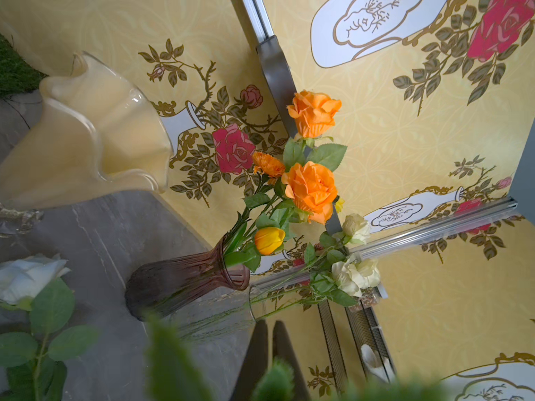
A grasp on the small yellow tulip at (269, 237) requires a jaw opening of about 4.1 cm.
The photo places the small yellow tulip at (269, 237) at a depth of 31.8 cm.
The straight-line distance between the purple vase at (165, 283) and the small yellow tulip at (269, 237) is 23.2 cm.
